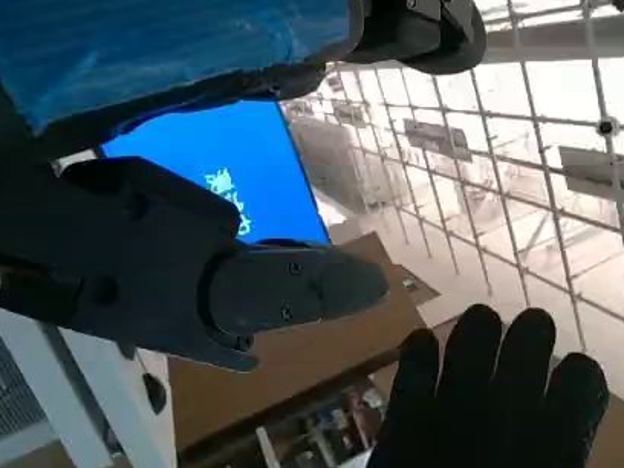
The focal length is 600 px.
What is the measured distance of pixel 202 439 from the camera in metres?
3.187

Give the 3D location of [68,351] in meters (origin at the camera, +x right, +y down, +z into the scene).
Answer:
(-0.447, 0.215, 1.148)

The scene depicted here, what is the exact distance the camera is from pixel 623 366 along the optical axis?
3.316m

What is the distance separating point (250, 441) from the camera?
3316 millimetres

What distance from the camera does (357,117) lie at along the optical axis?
17.870ft

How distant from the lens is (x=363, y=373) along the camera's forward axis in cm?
327.5

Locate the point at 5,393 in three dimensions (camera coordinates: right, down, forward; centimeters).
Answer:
(-67.1, 35.1, 138.0)

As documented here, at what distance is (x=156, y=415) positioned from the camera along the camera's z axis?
129.0 centimetres

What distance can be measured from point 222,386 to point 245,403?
0.165 metres

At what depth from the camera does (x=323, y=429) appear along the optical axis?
319.8 cm

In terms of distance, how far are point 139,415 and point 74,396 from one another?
0.124 metres

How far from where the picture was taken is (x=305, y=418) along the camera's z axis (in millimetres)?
3276

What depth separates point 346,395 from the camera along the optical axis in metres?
3.296

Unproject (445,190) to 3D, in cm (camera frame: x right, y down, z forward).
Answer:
(113.1, -36.8, 498.2)
